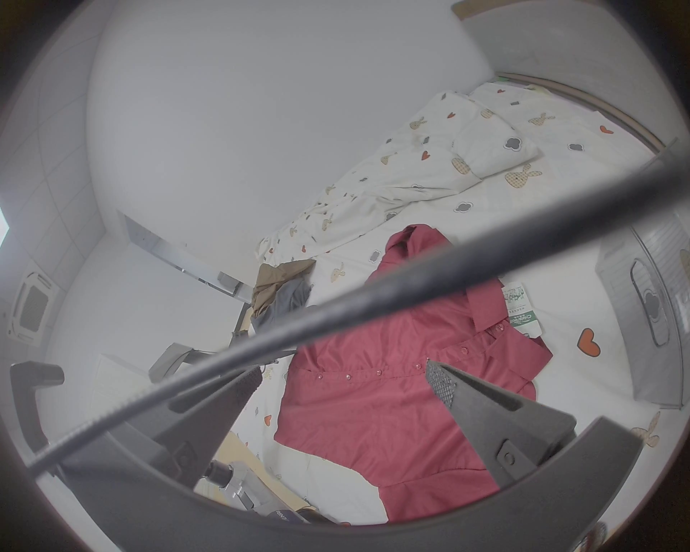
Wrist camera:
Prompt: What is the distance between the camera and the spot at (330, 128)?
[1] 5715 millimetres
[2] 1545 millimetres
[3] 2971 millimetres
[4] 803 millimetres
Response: 4

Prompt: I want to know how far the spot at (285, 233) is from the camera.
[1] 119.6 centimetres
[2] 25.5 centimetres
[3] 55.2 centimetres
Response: 1

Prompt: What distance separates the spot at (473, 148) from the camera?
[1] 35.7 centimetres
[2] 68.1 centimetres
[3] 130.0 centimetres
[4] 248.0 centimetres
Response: 1

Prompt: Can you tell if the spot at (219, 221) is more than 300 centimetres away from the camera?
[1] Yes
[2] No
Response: 2

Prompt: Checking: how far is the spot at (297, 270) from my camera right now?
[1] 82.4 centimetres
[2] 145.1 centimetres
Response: 1

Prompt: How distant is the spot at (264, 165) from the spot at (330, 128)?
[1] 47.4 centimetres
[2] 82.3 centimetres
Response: 1

